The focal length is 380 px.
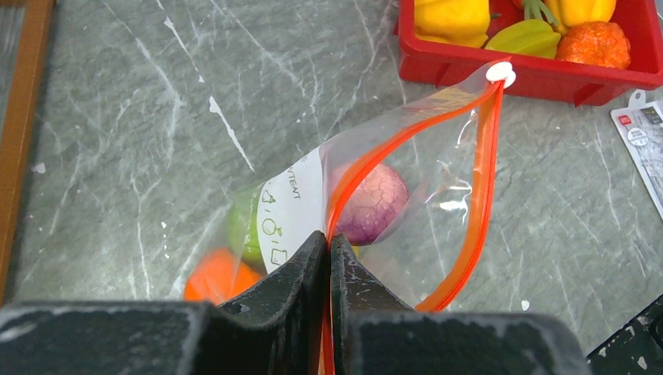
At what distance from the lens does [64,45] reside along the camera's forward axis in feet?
1.379

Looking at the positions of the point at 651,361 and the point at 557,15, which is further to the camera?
the point at 557,15

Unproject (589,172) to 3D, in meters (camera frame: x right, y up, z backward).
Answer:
(0.302, 0.018, -0.429)

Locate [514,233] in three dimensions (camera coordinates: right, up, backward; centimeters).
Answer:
(19.7, -4.9, -39.8)

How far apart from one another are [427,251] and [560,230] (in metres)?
0.154

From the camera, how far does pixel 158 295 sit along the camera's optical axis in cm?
34.9

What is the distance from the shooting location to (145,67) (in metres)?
0.421

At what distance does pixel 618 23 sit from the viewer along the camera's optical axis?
1.438 ft

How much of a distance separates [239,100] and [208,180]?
0.096 meters

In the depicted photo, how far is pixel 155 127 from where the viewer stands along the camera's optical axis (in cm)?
40.0

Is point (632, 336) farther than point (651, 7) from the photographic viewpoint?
No

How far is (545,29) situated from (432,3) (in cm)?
13.4

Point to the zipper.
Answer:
(490, 148)

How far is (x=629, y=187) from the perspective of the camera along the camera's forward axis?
1.404 ft

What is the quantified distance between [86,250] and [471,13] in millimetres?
451

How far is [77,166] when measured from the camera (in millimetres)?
380

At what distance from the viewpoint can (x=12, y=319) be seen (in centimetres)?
3.5

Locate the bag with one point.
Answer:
(428, 188)

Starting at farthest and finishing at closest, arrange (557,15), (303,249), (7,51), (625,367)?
1. (557,15)
2. (7,51)
3. (625,367)
4. (303,249)
